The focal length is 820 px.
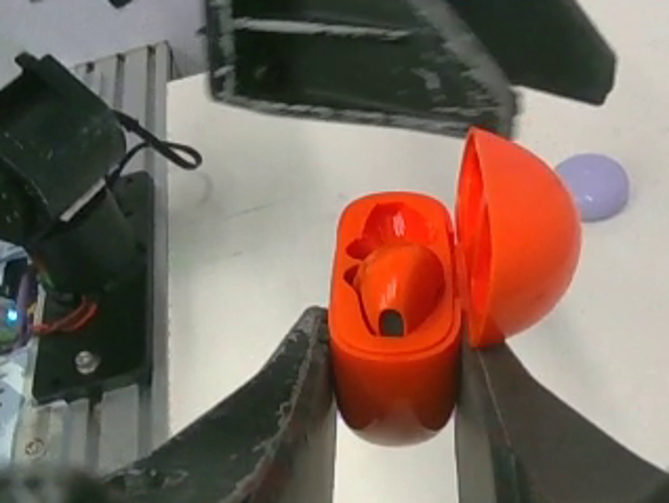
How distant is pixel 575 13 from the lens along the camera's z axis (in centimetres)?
24.5

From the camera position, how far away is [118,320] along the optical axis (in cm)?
52.0

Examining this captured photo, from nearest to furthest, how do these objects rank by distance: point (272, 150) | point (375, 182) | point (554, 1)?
point (554, 1)
point (375, 182)
point (272, 150)

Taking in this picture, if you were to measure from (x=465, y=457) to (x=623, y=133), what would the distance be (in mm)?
479

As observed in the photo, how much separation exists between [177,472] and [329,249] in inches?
17.79

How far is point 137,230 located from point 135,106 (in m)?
0.18

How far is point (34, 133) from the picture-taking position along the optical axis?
17.96 inches

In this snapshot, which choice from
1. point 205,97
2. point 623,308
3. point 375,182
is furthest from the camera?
point 205,97

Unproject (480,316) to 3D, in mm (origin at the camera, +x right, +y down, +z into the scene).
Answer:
(22, 9, 119)

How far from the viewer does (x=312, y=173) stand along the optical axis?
591 mm

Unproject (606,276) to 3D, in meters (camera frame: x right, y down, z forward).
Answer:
(0.157, 0.014, 0.460)

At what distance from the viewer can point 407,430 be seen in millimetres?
127

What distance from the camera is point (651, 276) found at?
452 millimetres

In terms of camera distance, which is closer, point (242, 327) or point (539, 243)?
point (539, 243)

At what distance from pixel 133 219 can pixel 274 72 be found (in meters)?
0.38

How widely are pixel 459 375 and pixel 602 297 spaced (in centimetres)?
35.0

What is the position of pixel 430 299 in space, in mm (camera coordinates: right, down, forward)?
(15, 7, 124)

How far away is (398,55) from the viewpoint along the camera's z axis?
21.1 centimetres

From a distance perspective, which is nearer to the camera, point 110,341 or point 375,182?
point 110,341

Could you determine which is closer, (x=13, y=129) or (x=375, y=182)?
(x=13, y=129)

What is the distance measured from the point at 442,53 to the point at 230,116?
482mm

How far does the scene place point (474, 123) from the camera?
0.21 metres

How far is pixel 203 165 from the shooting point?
629 mm
